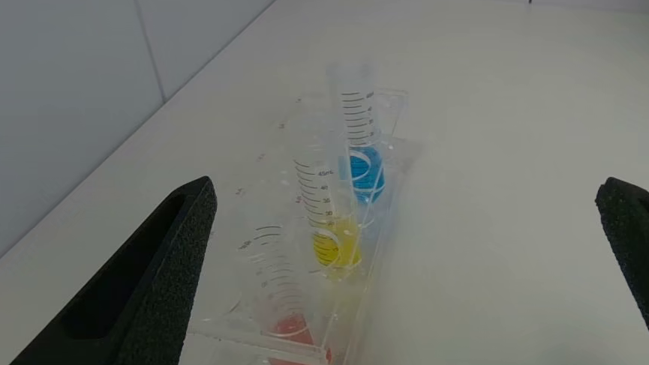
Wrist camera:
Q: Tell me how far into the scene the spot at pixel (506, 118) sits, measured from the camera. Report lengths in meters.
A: 0.473 meters from the camera.
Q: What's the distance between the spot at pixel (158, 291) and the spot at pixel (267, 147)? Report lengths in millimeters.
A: That's roughly 366 millimeters.
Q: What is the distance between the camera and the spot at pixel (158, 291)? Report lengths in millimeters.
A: About 90 millimeters.
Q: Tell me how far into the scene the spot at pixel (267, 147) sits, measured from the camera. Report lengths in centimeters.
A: That's 45.1 centimeters.
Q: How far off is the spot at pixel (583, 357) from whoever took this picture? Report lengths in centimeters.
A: Roughly 26.7 centimeters.
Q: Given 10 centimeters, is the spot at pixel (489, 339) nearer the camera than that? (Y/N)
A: N
